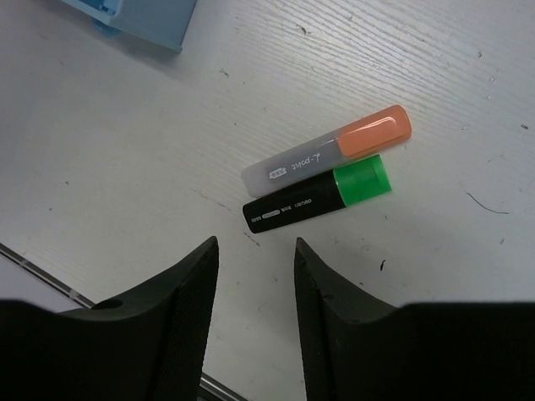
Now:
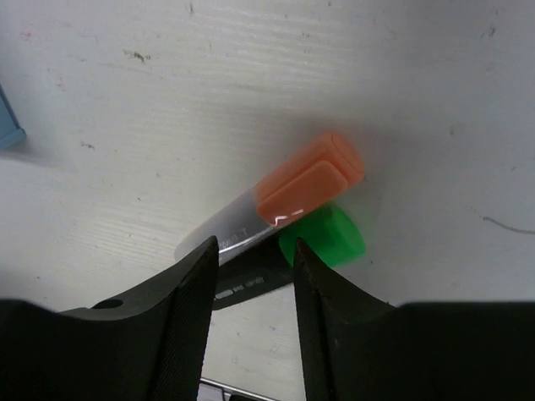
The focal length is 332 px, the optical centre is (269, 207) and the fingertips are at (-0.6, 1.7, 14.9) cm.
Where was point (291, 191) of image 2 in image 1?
[363, 132]
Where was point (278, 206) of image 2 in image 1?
[351, 141]
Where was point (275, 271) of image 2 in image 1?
[326, 191]
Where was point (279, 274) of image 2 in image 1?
[327, 196]
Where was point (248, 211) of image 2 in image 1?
[328, 142]
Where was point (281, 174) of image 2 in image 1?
[360, 122]
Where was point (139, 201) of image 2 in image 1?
[234, 126]
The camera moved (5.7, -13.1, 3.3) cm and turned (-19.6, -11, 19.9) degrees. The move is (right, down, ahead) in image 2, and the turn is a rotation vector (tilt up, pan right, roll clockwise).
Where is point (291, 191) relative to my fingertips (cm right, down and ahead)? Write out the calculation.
Match in image 1: (363, 132)
Lens distortion: small
Corrected for the turn = (363, 132) rotated by (19.6, 11, -19.9) degrees = (397, -64)
Parallax in y = -64 - 191 = -255 px
Pixels from centre = -64 - 207 = -271 px
Depth = (focal length * move down - pixels from centre * move ahead) / parallax = (332 * (-13.1) - (-271) * 3.3) / (-255) = (-4349.2 - (-894.3)) / (-255) = -3454.9 / (-255) = 13.5 cm
Right of the camera = (x - centre x) * depth / focal length = (291 - 269) * 13.5 / 332 = 0.9 cm
Down from the camera = (y - centre y) * depth / focal length = (191 - 207) * 13.5 / 332 = -0.7 cm
Offset = (right, down, depth) - fingertips = (0.9, -0.7, 13.5) - (-0.6, 1.7, 14.9) = (1.5, -2.4, -1.4) cm
If I closed now, would that point be between the fingertips? no
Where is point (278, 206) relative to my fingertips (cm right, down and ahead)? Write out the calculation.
Match in image 1: (351, 141)
Lens distortion: small
Corrected for the turn = (351, 141) rotated by (19.6, 11, -19.9) degrees = (385, -44)
Parallax in y = -44 - 206 = -250 px
Pixels from centre = -44 - 207 = -251 px
Depth = (focal length * move down - pixels from centre * move ahead) / parallax = (332 * (-13.1) - (-251) * 3.3) / (-250) = (-4349.2 - (-828.3)) / (-250) = -3520.9 / (-250) = 14.1 cm
Right of the camera = (x - centre x) * depth / focal length = (278 - 269) * 14.1 / 332 = 0.4 cm
Down from the camera = (y - centre y) * depth / focal length = (206 - 207) * 14.1 / 332 = 0.0 cm
Offset = (right, down, depth) - fingertips = (0.4, 0.0, 14.1) - (-0.6, 1.7, 14.9) = (1.0, -1.7, -0.8) cm
If I closed now, would that point be between the fingertips? maybe
